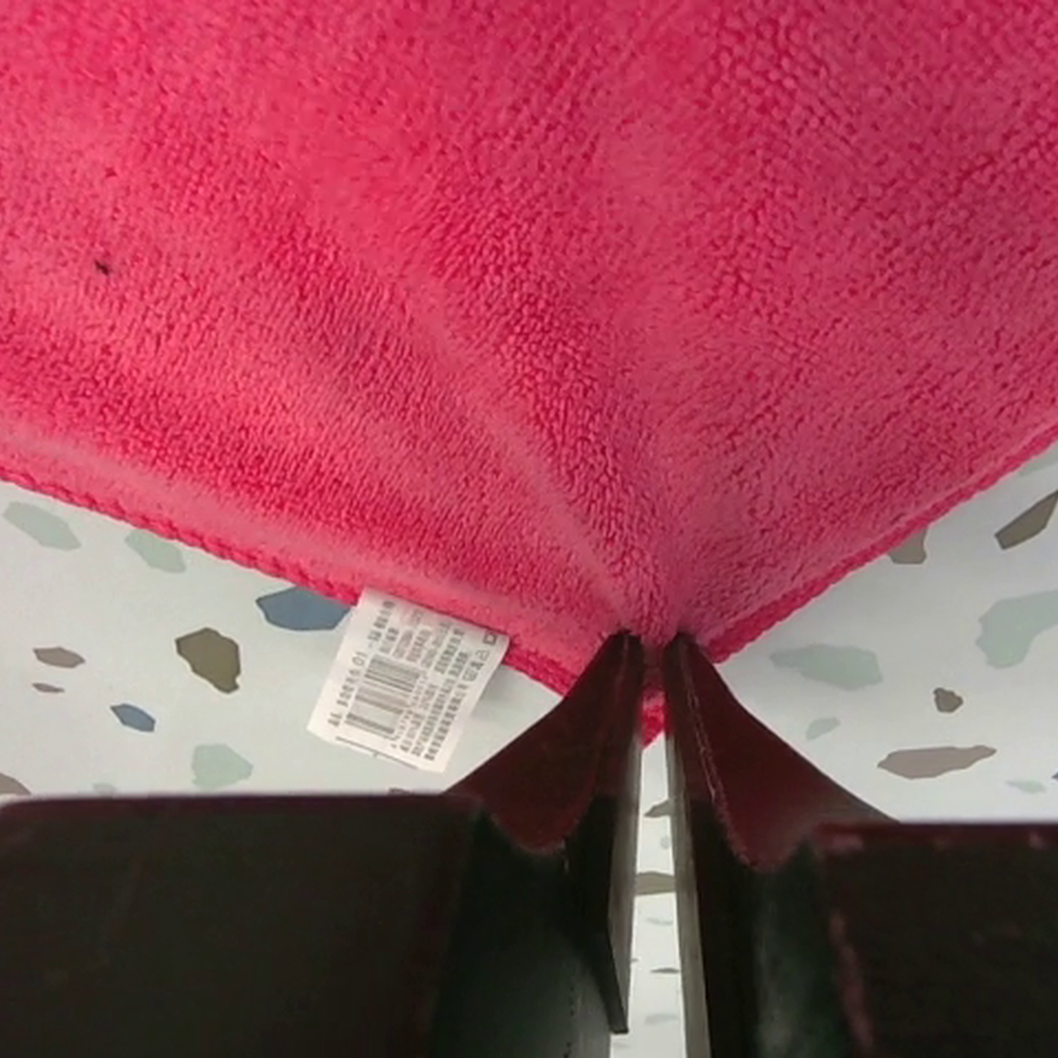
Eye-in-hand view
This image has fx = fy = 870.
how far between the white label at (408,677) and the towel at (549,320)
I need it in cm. distance from the white label at (408,677) to the towel at (549,320) is roughly 7.0cm
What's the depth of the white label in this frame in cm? The camera sees the white label at a depth of 14.4cm.
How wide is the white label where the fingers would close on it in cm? The width of the white label is 2.4cm.
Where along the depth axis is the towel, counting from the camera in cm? The towel sits 10.3cm from the camera.
